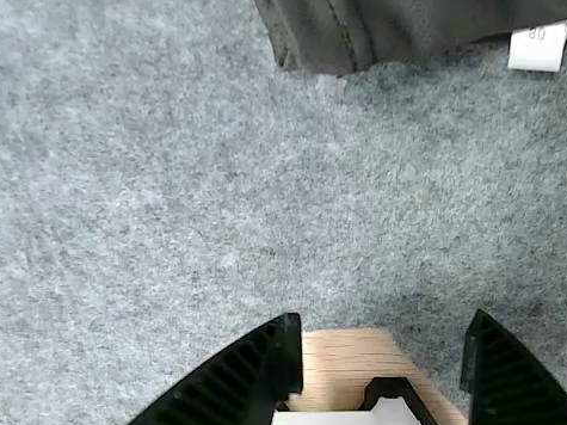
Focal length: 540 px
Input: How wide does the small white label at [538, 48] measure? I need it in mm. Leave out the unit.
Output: 16
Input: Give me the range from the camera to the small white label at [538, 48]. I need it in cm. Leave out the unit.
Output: 15.4
